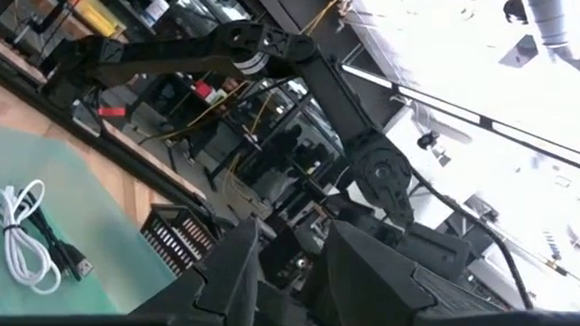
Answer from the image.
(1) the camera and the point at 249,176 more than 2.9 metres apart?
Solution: yes
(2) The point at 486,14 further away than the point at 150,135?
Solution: no
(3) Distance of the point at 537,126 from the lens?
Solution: 3.18 metres
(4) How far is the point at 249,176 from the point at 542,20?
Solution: 2.92 metres
